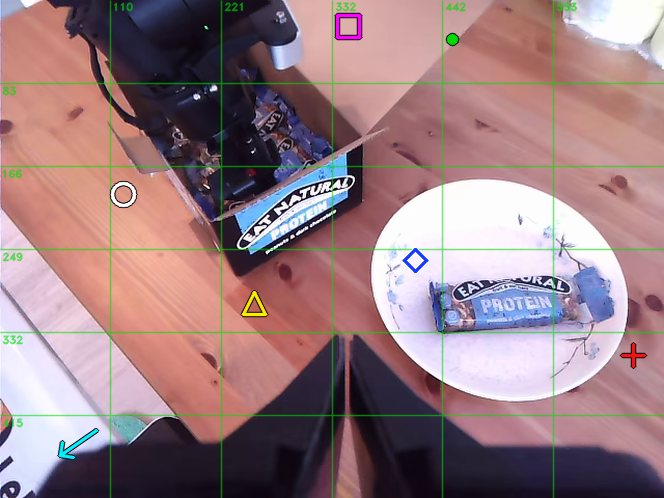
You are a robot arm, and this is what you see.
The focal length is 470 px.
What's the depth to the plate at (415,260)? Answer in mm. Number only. 409
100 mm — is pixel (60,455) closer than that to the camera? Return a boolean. false
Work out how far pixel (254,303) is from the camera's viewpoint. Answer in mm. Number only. 408
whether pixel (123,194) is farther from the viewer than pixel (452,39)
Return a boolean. true
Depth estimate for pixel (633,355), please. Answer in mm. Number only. 370
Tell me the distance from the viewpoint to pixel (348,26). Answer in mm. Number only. 419
